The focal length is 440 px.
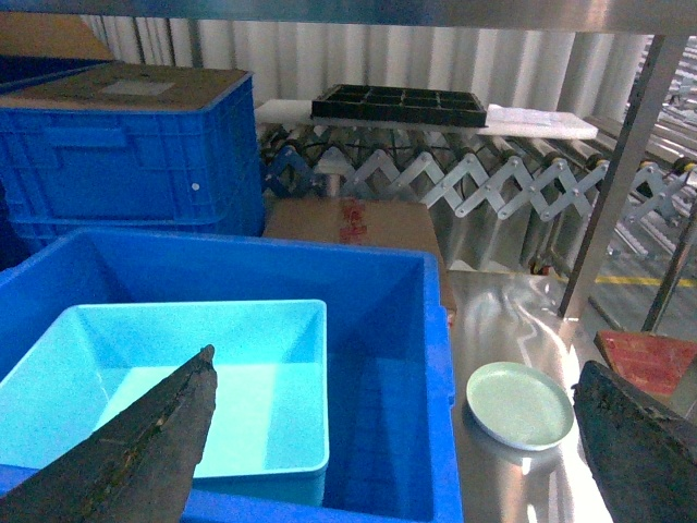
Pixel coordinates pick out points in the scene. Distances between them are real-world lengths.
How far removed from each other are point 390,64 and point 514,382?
1200 millimetres

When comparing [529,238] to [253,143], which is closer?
[253,143]

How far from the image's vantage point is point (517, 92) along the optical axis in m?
1.538

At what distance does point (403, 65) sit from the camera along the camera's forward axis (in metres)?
1.581

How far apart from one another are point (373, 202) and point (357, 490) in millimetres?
744

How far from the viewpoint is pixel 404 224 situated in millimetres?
993

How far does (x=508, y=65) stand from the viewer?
152.5 cm

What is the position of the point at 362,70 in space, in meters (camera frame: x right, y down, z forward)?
(0.025, -0.745, 1.618)

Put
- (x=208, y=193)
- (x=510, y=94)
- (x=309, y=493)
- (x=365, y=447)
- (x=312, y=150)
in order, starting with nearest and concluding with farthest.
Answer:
(x=309, y=493) → (x=365, y=447) → (x=208, y=193) → (x=312, y=150) → (x=510, y=94)

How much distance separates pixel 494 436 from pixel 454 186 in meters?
0.640

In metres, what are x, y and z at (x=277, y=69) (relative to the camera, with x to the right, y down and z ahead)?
(-0.292, -0.753, 1.626)

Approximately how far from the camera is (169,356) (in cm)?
57.3

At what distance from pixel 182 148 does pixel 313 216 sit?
16.93 inches

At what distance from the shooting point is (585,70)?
147.7 cm

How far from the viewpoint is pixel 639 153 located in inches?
31.58

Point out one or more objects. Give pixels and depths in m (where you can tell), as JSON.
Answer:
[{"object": "pale round plate", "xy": [520, 404], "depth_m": 0.801}, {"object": "tub", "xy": [256, 398], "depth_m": 0.543}, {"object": "shiny metal desk", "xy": [523, 328]}]

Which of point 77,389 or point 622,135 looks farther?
point 622,135

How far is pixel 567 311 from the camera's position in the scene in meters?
0.997
